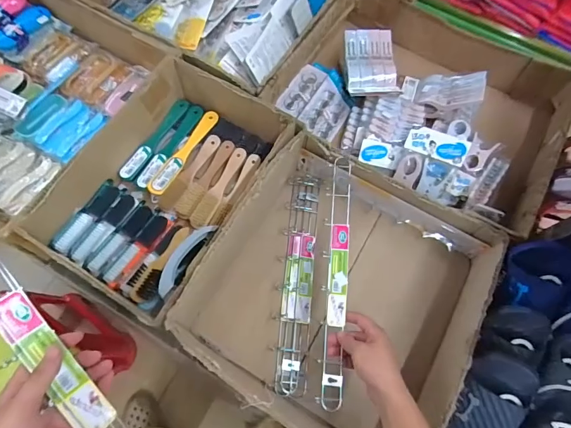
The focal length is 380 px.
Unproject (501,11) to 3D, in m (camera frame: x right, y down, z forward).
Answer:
(1.083, -1.020, 1.915)

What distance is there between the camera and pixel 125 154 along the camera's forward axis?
801mm

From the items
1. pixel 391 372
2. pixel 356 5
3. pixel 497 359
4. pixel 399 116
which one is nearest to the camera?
pixel 391 372

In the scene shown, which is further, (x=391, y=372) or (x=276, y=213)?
(x=276, y=213)

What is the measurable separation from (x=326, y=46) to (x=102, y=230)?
71.6 cm

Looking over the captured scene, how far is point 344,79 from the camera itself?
2.959 ft

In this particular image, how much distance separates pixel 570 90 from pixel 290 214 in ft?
2.284

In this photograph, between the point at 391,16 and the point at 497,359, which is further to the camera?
the point at 391,16

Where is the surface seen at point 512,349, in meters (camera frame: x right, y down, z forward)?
(0.353, 0.211, 0.592)

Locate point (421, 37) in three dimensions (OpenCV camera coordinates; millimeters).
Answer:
(343, -447, 963)

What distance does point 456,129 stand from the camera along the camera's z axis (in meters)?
0.811

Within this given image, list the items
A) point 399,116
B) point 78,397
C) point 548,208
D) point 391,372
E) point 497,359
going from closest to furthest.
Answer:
point 78,397, point 391,372, point 497,359, point 548,208, point 399,116

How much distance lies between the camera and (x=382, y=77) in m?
0.877

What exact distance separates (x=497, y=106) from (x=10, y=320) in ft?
3.639

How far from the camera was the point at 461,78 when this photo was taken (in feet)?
2.957

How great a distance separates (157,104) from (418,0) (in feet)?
5.446

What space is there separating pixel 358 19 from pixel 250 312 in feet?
2.572

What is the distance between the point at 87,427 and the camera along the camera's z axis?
40.1 cm

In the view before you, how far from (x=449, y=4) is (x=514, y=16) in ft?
1.087

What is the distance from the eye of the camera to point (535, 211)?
0.712 m

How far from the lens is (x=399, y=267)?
78.3cm

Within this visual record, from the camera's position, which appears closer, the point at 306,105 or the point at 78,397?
the point at 78,397

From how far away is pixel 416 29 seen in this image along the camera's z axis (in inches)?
37.81
